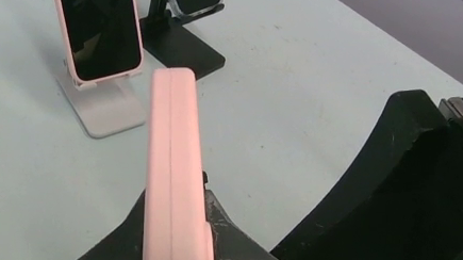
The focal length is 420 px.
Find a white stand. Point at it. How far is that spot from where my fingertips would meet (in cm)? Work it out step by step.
Where the fingertips would meet: at (180, 186), depth ≈ 14.9 cm
White stand: at (108, 107), depth ≈ 44.6 cm
Ahead = object depth - fingertip depth = 44.6 - 14.9 = 29.7 cm
Right of the fingertips ≈ -8.1 cm
Down from the fingertips ≈ -4.9 cm
Total distance = sqrt(ahead^2 + right^2 + down^2) = sqrt(29.7^2 + (-8.1)^2 + (-4.9)^2) = 31.2 cm
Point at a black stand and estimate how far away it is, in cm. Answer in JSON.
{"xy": [171, 43], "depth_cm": 54.1}
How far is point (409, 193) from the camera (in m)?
0.13
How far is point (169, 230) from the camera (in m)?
0.08
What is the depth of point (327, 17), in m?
0.67
